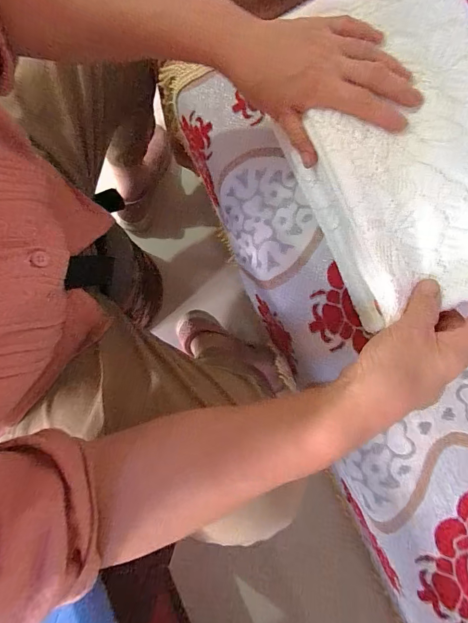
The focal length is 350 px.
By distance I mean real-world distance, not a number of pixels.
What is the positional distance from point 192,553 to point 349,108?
0.92 m

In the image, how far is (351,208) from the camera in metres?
0.27

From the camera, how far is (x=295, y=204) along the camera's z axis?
393 millimetres

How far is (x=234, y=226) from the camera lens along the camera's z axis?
441 millimetres

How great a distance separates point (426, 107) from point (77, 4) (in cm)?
31.0

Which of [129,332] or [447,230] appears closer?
[447,230]

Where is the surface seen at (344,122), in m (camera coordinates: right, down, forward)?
(0.100, -0.172, 0.280)

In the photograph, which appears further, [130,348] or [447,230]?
[130,348]

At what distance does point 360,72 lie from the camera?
267 millimetres

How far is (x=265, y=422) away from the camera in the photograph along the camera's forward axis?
0.27 metres

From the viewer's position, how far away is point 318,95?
271 mm

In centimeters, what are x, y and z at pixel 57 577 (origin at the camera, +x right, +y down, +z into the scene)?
(-10.0, 15.1, 24.1)

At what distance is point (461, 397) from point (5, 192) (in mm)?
468

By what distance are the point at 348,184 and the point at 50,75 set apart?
1.256ft

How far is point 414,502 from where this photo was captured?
38.4cm

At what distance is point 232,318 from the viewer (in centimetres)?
85.6

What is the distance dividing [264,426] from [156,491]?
8.5 cm

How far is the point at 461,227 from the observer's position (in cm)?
27.2

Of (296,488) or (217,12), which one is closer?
(217,12)

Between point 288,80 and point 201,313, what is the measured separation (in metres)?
0.55

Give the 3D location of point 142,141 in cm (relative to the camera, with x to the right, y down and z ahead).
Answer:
(-18.2, -34.7, 66.8)

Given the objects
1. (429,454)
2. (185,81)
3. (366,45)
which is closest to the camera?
(366,45)

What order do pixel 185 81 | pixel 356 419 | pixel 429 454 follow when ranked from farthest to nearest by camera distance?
pixel 185 81 > pixel 429 454 > pixel 356 419
